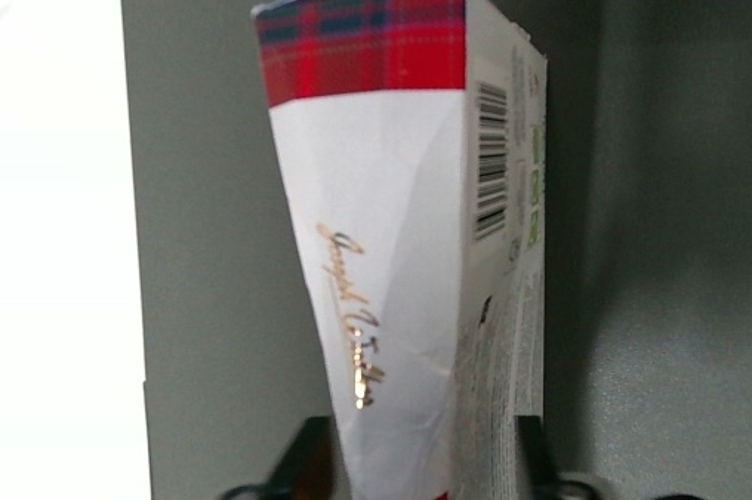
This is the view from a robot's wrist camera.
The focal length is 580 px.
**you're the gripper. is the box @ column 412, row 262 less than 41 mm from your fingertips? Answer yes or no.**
No

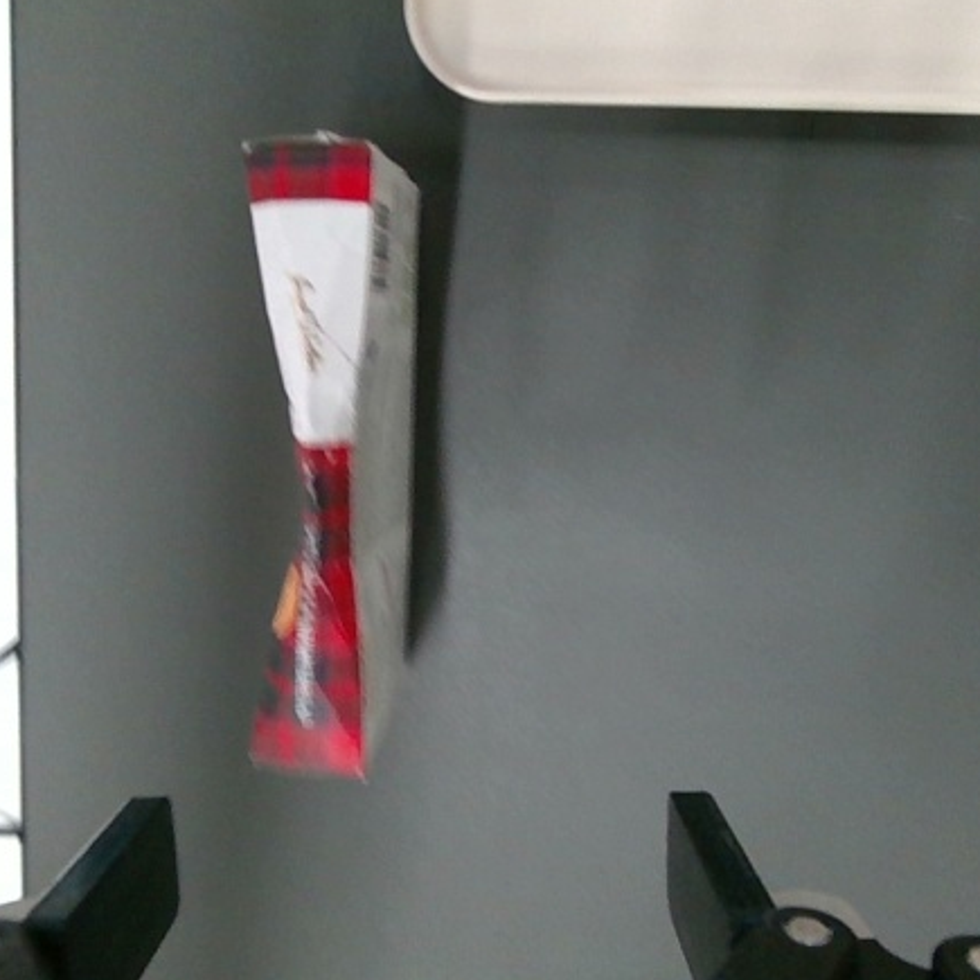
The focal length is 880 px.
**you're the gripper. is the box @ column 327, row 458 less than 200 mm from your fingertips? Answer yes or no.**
Yes

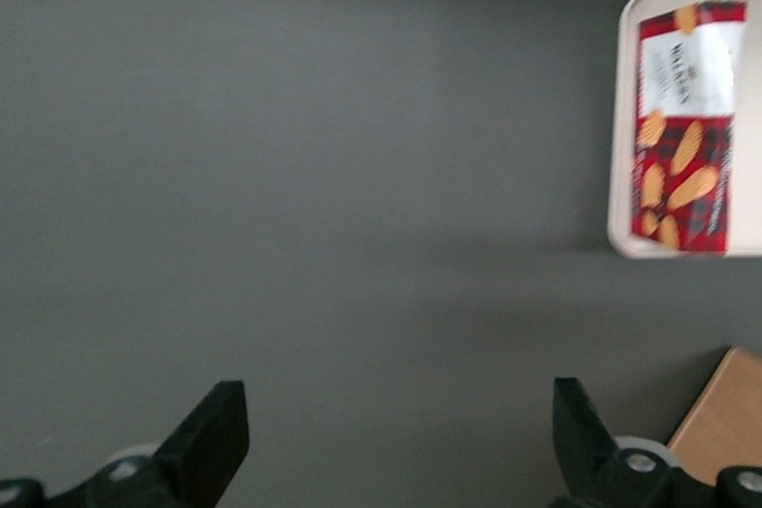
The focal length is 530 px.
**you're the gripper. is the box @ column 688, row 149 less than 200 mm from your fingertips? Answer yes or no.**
No

